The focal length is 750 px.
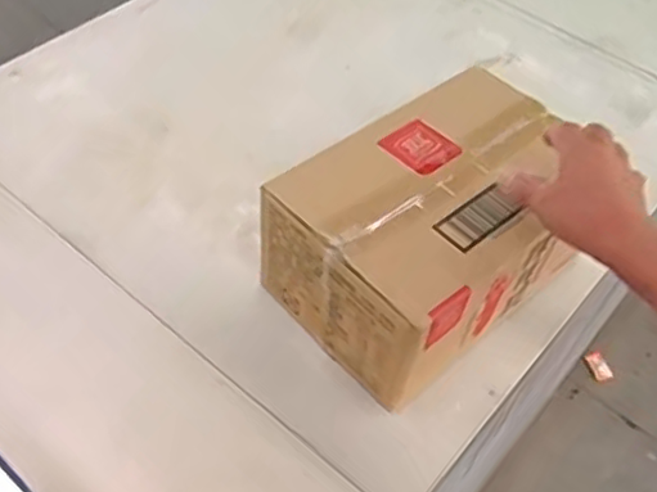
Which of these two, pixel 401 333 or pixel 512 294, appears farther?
pixel 512 294

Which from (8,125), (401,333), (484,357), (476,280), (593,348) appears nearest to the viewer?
(401,333)

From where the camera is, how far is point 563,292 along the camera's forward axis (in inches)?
33.46

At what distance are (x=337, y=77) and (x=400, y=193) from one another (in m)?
0.333

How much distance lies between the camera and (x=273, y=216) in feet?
2.372

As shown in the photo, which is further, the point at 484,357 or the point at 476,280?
the point at 484,357

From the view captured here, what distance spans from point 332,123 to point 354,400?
0.442 metres

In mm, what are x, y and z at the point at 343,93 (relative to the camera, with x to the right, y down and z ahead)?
(22, -216, 1067)

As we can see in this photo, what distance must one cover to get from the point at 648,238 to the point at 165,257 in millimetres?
499

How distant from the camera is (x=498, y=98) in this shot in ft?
2.682

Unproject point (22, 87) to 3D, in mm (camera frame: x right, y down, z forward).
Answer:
(-400, -207, 976)

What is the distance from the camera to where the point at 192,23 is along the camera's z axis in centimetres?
112.8

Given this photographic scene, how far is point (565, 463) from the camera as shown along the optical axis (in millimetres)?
1592

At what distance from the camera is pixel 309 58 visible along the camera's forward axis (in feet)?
3.503

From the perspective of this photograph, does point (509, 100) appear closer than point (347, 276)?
No

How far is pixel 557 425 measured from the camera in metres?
1.629

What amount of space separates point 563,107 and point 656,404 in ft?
2.888

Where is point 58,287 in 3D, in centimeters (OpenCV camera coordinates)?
(-29.0, 4.4, 80.0)

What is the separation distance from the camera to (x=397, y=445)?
73.5 centimetres

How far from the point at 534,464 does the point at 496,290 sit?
3.230 feet

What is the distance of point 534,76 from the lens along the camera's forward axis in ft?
3.595

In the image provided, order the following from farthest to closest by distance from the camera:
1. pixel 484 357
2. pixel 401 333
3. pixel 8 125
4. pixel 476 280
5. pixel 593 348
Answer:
pixel 593 348
pixel 8 125
pixel 484 357
pixel 476 280
pixel 401 333

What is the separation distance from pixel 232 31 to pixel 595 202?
70.5 centimetres
